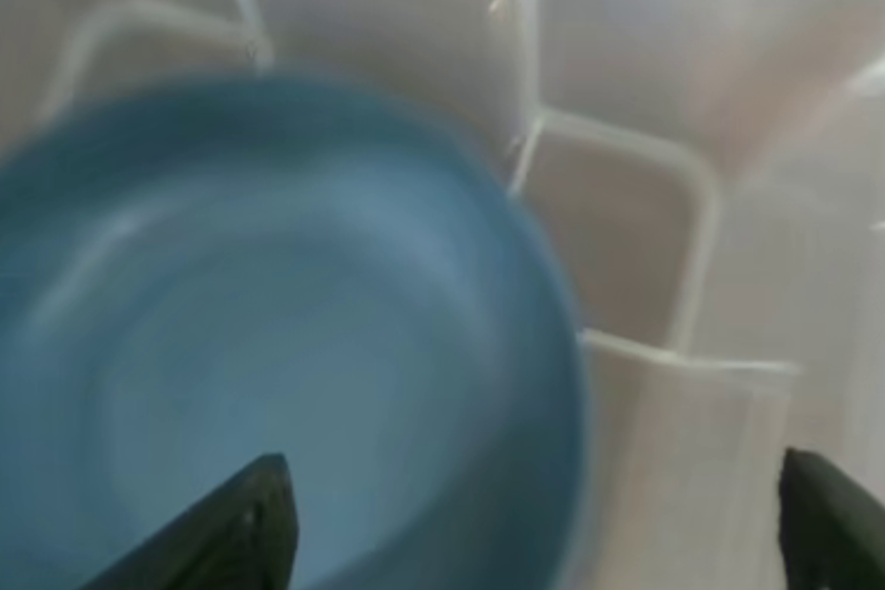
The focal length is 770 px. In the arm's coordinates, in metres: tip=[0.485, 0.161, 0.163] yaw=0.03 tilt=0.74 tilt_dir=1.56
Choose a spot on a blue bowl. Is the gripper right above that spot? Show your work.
Blue bowl: at (239, 277)
Going straight down, the gripper lands at: (500, 474)
Gap right in the picture ≈ -0.092 m
Gap up in the picture ≈ 0.064 m
Picture right, in the arm's axes = (cos(yaw), sin(yaw)) = (cos(0.03), sin(0.03)) = (1.000, 0.030)
Picture up, in the arm's axes = (-sin(yaw), cos(yaw)) = (-0.030, 1.000)
Move = gap right × picture right + gap up × picture up = -0.092 × (1.000, 0.030) + 0.064 × (-0.030, 1.000) = (-0.094, 0.061) m
Goal = tip + move = (0.485, 0.161) + (-0.094, 0.061) = (0.391, 0.222) m
Distance to move = √((-0.094)² + 0.061²) = 0.112 m
Lined up (within 0.02 m)? 0.112 ≥ 0.02, so no
